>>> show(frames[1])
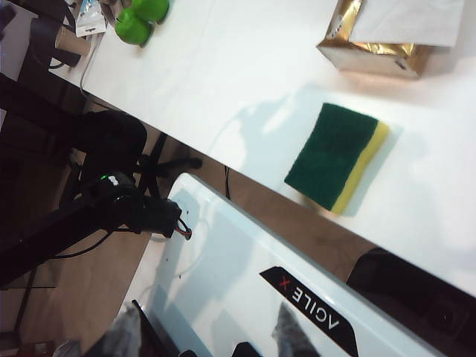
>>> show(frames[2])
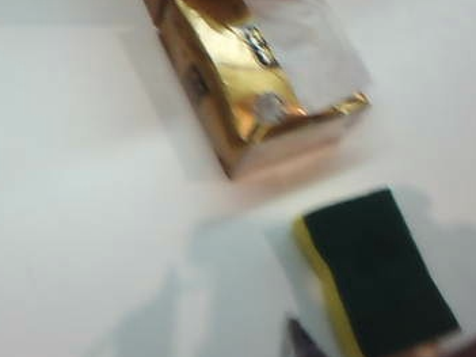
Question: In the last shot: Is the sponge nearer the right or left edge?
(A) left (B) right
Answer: B

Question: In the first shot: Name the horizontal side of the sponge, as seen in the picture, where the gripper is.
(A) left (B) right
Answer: A

